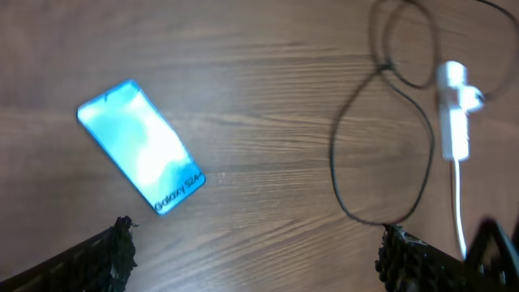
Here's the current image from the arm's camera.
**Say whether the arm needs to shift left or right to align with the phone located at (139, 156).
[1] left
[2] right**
1

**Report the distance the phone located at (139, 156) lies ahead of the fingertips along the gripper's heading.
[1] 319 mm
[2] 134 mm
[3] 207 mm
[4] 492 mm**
3

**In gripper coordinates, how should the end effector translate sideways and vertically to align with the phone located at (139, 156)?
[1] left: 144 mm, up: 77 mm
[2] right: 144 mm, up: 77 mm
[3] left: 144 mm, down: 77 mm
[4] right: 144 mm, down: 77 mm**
3

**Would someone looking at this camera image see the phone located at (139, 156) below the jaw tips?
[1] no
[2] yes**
1

